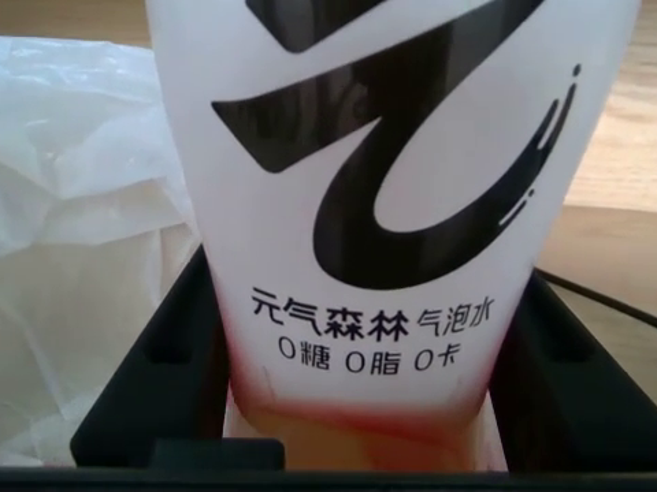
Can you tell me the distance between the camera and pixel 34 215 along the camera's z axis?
0.178m

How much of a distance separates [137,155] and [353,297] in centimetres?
14.2

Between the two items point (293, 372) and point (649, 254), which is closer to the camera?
point (293, 372)

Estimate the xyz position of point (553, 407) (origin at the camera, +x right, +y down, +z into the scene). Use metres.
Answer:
(0.037, 0.026, 0.073)

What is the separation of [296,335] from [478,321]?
3.0cm

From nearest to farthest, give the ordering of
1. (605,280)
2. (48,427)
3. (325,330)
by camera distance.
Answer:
(325,330)
(48,427)
(605,280)

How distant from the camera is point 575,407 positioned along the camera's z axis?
7.1 cm

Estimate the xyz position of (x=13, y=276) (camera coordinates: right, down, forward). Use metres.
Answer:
(-0.127, 0.012, 0.177)

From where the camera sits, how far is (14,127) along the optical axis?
0.165 meters

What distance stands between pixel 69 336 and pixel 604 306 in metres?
0.265

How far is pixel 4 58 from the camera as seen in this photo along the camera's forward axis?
158 mm

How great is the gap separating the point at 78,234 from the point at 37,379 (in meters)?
0.059

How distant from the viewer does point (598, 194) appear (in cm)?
33.1

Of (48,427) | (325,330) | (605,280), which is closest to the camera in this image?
(325,330)

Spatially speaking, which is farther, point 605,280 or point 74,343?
point 605,280

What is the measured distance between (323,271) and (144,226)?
155 millimetres

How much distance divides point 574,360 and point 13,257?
7.79 inches

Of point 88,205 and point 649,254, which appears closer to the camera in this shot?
point 88,205

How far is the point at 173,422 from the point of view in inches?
2.70

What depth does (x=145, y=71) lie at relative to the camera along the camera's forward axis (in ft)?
0.556

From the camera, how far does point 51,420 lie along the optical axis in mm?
160

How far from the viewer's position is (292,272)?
6.6cm

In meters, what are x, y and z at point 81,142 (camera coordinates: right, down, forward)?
(-0.096, -0.040, 0.172)
